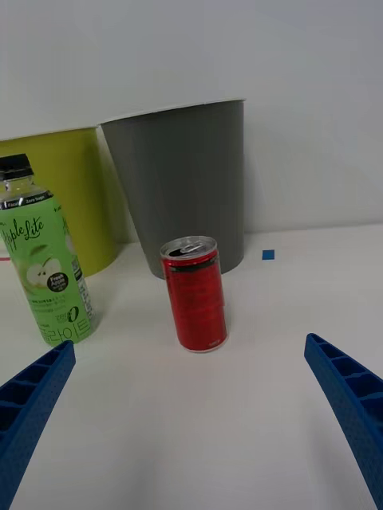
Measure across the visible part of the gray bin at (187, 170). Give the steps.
Real span: about 16.5 cm
Opposite edges: (127, 200), (243, 184)
Span in pixels = sqrt((243 - 127)^2 + (200 - 184)^2) = 117 px
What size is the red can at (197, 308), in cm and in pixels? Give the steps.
Real span: about 11.3 cm
Opposite edges: (186, 236), (204, 351)
Span in pixels = sqrt((204 - 186)^2 + (351 - 236)^2) = 116 px
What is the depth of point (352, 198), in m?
0.544
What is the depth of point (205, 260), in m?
0.274
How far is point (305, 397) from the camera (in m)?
0.244
